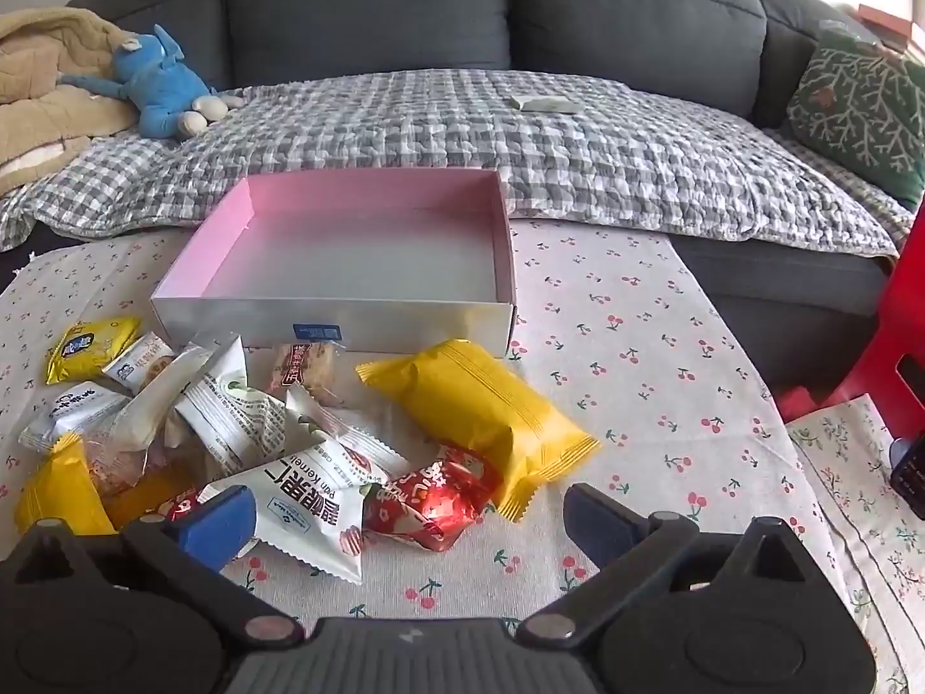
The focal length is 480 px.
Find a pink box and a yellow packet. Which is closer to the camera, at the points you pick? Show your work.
Pink box: pixel (365, 258), depth: about 38.4 cm
Yellow packet: pixel (453, 388), depth: about 23.1 cm
Compare the depths: 23.1 < 38.4
Closer: yellow packet
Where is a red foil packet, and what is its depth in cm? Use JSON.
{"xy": [425, 507], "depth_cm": 20.1}
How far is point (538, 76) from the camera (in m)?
0.677
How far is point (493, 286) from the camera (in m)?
0.349
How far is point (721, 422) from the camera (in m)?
0.254
